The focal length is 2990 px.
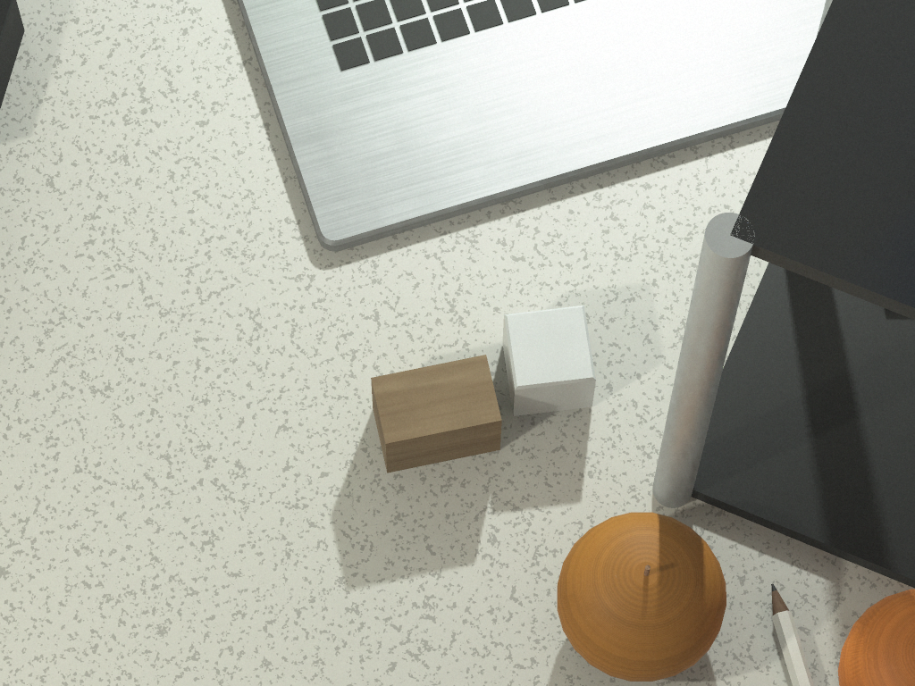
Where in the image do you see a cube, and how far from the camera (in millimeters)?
(549, 360), 1518 millimeters

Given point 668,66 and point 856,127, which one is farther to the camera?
point 668,66

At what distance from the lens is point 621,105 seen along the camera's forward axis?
1.60 m

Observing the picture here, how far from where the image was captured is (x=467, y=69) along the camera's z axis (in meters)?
1.61

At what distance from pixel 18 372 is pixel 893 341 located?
456mm

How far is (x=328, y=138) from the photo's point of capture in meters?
1.60

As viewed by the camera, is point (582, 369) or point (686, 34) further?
point (686, 34)

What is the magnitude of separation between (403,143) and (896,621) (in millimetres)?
374

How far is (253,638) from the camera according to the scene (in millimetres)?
1507

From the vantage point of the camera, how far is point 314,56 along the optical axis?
5.295 ft

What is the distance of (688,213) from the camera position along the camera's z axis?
1.59 m

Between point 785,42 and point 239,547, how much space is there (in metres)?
0.41

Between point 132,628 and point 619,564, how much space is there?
0.25m

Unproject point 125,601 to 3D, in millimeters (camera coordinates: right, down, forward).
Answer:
(-168, 131, 1514)

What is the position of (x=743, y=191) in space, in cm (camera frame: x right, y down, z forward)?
(15.3, -8.1, 159.9)

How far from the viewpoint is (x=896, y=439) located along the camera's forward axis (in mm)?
1536

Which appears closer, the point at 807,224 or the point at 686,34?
the point at 807,224

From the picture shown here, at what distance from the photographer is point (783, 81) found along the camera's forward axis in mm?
1610
